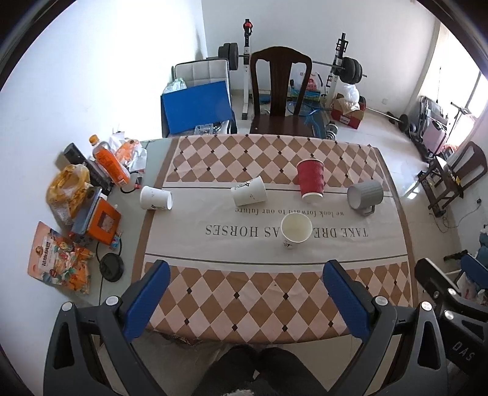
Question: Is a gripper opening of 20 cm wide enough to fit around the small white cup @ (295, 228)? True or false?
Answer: true

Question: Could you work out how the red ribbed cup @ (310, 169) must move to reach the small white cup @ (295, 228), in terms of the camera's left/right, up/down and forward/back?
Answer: 6.9 cm left, 16.3 cm down and 7.4 cm back

